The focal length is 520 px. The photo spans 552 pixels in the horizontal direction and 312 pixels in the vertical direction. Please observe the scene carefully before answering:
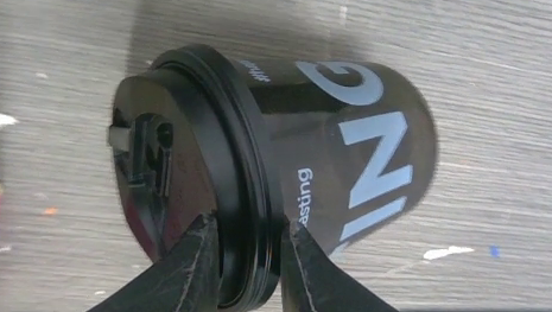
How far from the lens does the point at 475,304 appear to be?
1.001 ft

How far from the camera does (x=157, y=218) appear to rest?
166mm

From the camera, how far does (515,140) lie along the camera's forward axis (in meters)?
0.266

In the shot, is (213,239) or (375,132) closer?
(213,239)

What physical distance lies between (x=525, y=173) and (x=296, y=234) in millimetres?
195

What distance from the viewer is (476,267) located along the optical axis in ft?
0.965

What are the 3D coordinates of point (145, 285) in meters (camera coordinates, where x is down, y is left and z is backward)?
(0.024, 0.024, -0.092)

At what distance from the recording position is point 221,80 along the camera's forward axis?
14.0 centimetres

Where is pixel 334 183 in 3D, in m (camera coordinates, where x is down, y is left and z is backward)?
(0.008, -0.017, -0.153)

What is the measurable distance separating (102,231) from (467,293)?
8.19 inches

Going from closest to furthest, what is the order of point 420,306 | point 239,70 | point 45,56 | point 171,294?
point 171,294 < point 239,70 < point 45,56 < point 420,306

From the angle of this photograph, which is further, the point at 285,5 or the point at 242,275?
the point at 285,5

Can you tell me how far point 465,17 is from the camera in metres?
0.235

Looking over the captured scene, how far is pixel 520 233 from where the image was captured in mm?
291

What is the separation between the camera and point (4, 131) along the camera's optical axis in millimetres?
215

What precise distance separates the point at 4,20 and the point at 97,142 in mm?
61

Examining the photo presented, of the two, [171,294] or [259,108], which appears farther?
[259,108]

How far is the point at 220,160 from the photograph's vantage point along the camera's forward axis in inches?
5.25

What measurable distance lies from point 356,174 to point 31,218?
158 millimetres

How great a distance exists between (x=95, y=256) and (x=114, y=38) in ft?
0.348

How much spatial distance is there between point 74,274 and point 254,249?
15.1 centimetres

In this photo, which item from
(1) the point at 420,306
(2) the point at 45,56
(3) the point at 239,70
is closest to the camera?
(3) the point at 239,70

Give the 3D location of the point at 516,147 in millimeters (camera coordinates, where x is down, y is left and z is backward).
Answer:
(-4, -124, -268)
